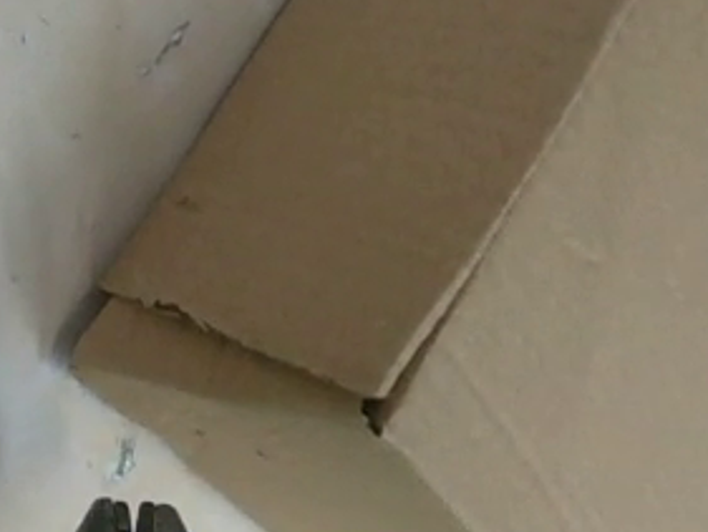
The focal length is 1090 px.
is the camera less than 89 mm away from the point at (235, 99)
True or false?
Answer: false
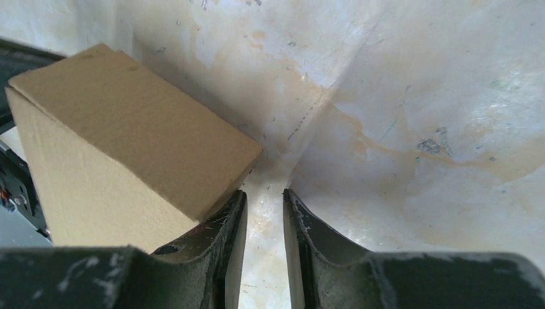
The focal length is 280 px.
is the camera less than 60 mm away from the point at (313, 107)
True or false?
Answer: false
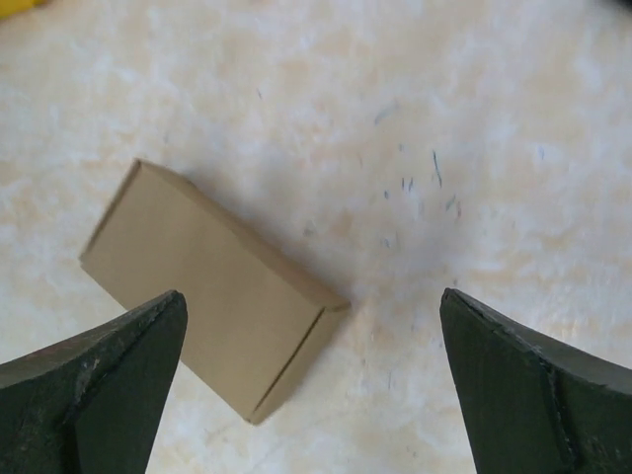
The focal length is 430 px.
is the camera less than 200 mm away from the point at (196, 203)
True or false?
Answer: false
